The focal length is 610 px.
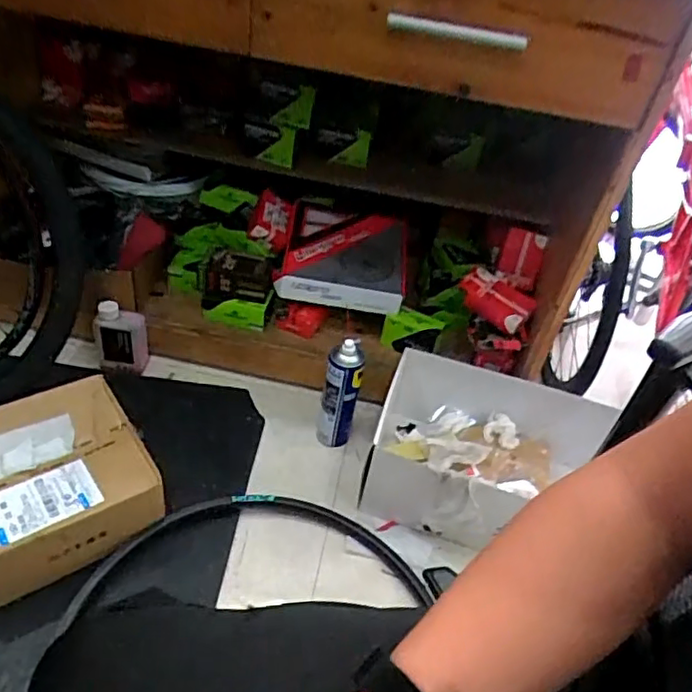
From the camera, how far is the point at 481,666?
301mm

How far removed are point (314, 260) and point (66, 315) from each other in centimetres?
50.0

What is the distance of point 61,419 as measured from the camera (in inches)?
38.89

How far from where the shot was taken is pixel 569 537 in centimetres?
31.6

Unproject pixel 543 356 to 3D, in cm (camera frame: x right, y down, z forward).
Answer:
(37.4, 2.0, 116.2)

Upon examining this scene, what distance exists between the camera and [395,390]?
1.182 m

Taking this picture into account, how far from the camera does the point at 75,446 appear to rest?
96.5 centimetres

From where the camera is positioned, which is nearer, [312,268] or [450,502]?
[450,502]

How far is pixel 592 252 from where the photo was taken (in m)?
1.049

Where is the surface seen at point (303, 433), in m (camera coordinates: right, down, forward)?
(-0.085, 0.175, 1.228)

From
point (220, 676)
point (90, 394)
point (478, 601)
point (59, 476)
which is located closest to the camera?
point (478, 601)

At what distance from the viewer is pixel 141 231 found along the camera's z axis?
1.205m

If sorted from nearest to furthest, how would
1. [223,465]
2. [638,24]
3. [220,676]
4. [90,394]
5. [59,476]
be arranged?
[220,676] < [638,24] < [59,476] < [90,394] < [223,465]

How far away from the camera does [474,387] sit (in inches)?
48.24

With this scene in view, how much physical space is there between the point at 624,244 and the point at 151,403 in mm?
939

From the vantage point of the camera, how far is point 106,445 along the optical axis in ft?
3.180

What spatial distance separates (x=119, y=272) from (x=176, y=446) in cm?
35.1

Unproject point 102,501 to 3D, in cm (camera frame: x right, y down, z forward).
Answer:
(-35.4, 22.6, 89.2)

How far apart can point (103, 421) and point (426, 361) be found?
1.928ft

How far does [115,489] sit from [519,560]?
73.7 cm

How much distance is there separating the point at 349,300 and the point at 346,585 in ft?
1.790

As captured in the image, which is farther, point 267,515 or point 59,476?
point 267,515

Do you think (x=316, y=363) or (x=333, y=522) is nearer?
(x=333, y=522)
